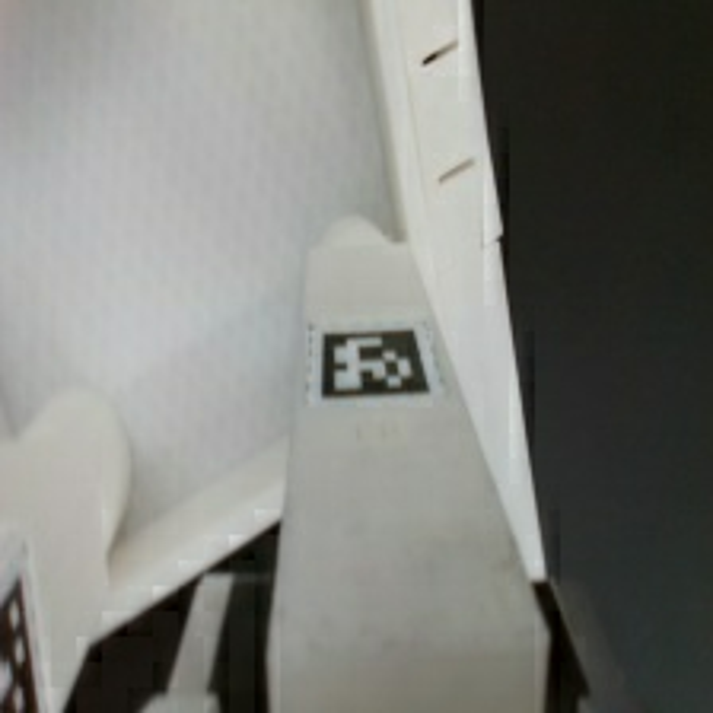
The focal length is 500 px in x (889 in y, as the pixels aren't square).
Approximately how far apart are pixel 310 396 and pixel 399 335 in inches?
1.05

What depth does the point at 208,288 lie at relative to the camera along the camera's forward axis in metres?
0.175

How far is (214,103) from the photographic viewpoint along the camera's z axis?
0.549ft

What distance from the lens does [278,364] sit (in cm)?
18.2

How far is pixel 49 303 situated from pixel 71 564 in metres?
0.060

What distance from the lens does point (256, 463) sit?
0.181m

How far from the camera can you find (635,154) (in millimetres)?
187

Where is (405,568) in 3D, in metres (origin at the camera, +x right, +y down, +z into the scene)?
(0.005, 0.015, 0.062)

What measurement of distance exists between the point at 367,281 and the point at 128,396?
9.7cm

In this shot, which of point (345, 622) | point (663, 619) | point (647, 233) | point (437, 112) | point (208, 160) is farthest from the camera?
point (663, 619)

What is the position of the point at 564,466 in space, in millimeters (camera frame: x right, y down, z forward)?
(81, 26, 201)

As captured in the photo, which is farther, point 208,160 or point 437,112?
point 208,160

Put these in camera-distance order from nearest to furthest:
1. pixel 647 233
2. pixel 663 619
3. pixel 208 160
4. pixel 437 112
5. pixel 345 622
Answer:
pixel 345 622 < pixel 437 112 < pixel 208 160 < pixel 647 233 < pixel 663 619

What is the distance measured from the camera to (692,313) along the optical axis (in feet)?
0.650

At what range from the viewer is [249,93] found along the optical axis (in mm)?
168

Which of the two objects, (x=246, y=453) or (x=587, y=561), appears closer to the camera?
(x=246, y=453)

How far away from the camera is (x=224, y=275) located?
0.175 metres

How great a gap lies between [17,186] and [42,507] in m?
0.073

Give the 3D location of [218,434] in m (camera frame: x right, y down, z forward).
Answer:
(-0.052, 0.017, 0.183)

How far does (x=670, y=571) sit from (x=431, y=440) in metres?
0.185

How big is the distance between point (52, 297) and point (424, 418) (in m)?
0.145

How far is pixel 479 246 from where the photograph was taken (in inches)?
6.12

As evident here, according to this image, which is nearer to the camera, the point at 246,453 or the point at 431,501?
the point at 431,501
